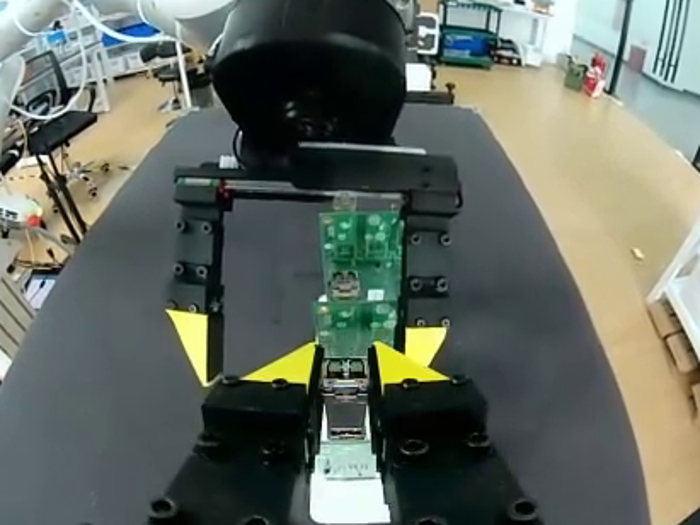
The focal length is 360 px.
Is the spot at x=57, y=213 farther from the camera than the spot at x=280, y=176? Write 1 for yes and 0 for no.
1

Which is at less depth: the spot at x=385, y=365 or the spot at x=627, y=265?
Looks like the spot at x=385, y=365.

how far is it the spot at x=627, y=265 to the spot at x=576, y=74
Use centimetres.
Around 272.0 centimetres.

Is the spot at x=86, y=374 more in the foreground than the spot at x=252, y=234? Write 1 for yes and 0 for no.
1

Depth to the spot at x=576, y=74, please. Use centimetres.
Approximately 284.6 centimetres.

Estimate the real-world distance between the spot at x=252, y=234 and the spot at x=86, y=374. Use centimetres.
Roughly 27.5 centimetres.

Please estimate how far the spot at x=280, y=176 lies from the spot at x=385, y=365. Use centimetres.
About 10.3 centimetres, straight-line.

